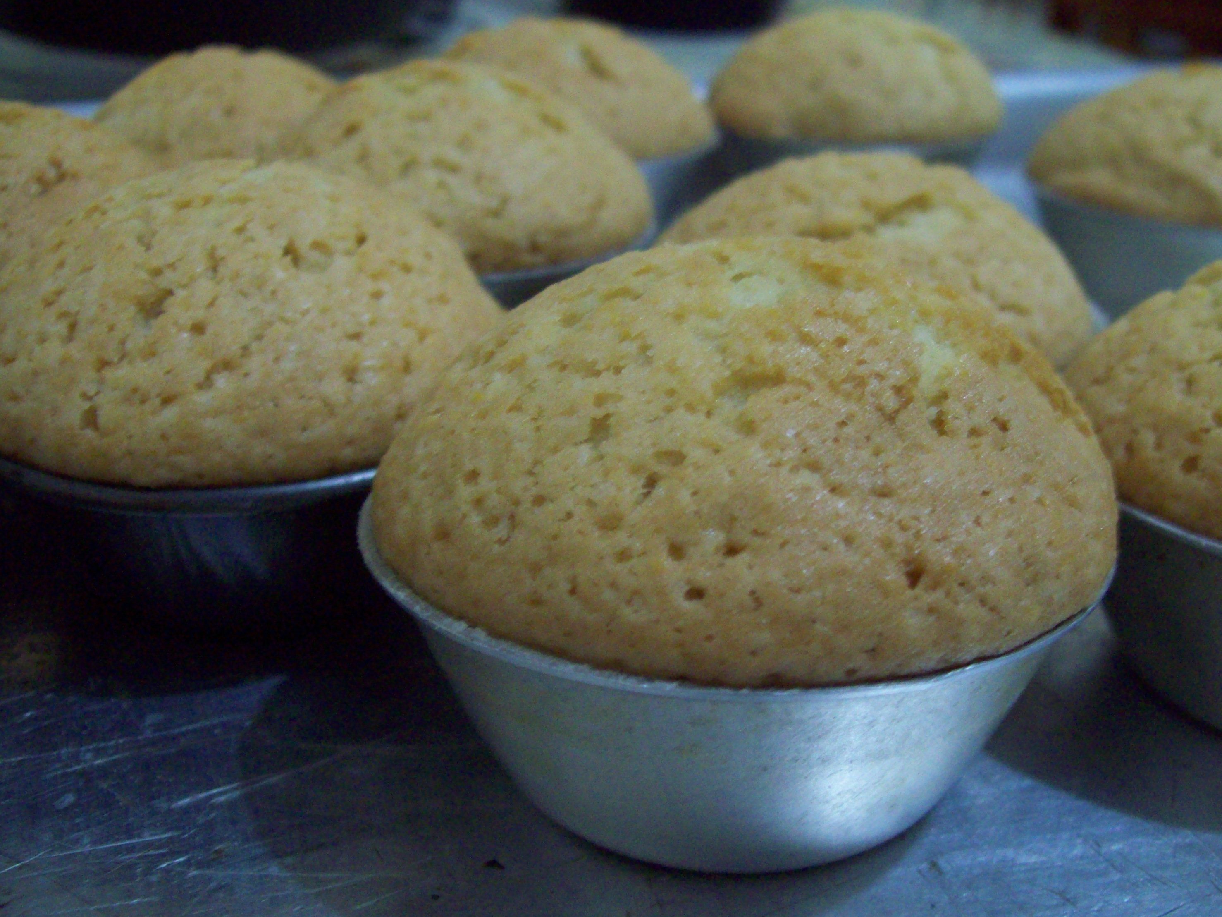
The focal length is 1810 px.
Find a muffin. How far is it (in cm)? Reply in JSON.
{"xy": [748, 472], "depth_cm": 17.3}
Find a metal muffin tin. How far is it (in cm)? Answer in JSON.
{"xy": [718, 747], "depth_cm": 17.2}
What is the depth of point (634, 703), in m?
0.170
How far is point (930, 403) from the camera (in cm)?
18.2
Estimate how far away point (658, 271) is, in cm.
19.3
